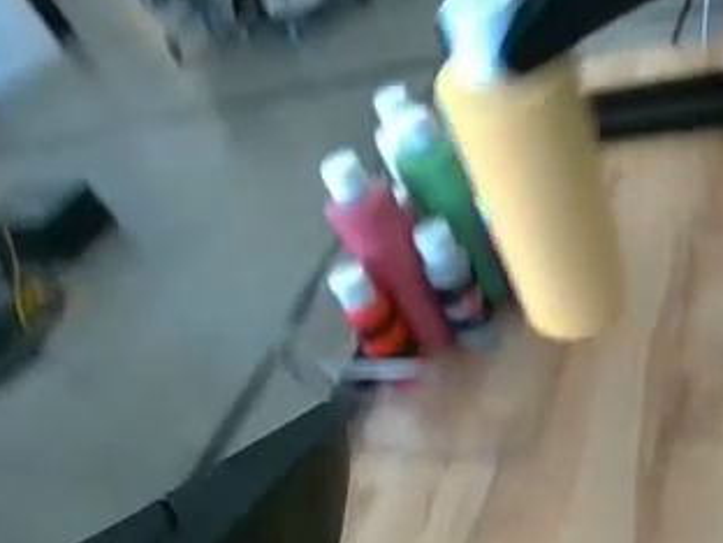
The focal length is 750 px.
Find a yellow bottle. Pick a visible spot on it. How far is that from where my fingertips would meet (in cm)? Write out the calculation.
Where the fingertips would meet: at (546, 438), depth ≈ 11.0 cm
Yellow bottle: at (520, 117), depth ≈ 25.0 cm
Ahead = object depth - fingertip depth = 25.0 - 11.0 = 14.0 cm
Right of the fingertips ≈ 0.4 cm
Down from the fingertips ≈ -8.2 cm
Straight-line distance = √(ahead² + right² + down²) = √(14.0² + 0.4² + (-8.2)²) = 16.2 cm
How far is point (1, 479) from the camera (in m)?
2.14
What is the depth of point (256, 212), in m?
2.80
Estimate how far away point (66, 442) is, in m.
2.17
